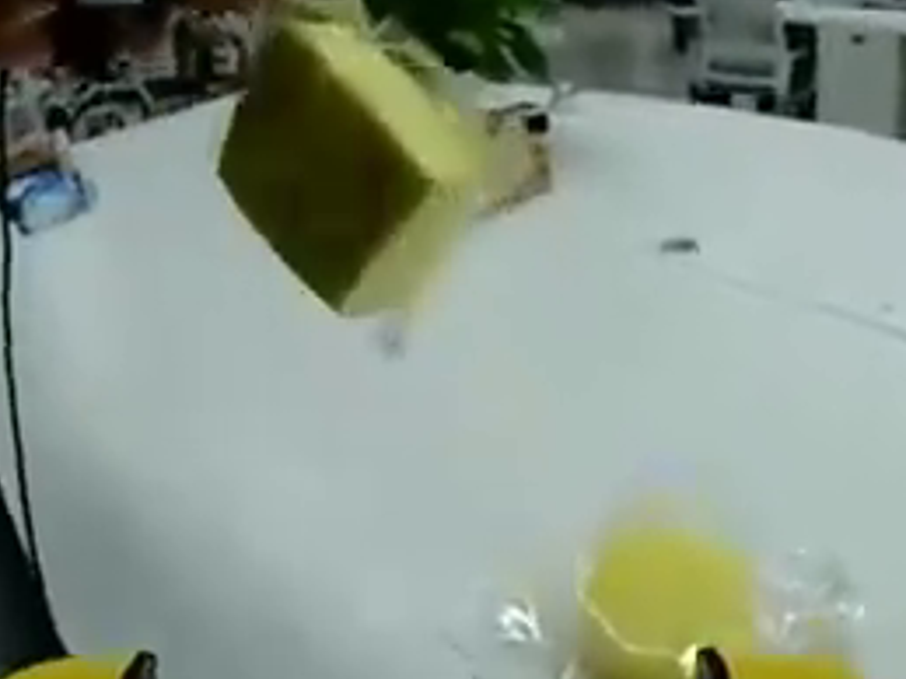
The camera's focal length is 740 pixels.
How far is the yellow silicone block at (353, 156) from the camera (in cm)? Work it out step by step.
Physical size ≈ 7.3 cm
Edge pixels: (277, 251), (415, 79)
Size in pixels = √((415 − 277)² + (251 − 79)²) = 221 px
Depth = focal length × physical size ÷ size in pixels = 740 × 7.3 ÷ 221 = 24.4 cm
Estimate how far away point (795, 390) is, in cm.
44.1
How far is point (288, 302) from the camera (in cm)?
67.3
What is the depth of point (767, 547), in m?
0.331
